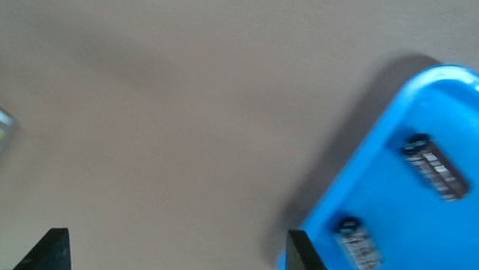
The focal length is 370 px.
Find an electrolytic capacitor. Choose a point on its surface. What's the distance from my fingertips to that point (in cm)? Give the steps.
Where the fingertips would meet: pixel (177, 250), depth ~ 16.4 cm
Electrolytic capacitor: pixel (419, 150), depth ~ 32.0 cm
Forward = object depth - fingertip depth = 32.0 - 16.4 = 15.6 cm
Right of the fingertips ~ 20.3 cm
Down from the fingertips ~ -2.8 cm
Straight-line distance = sqrt(forward**2 + right**2 + down**2) = sqrt(15.6**2 + 20.3**2 + (-2.8)**2) = 25.8 cm
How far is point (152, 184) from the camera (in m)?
0.393
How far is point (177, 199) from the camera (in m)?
0.395
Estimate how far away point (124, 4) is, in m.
0.343
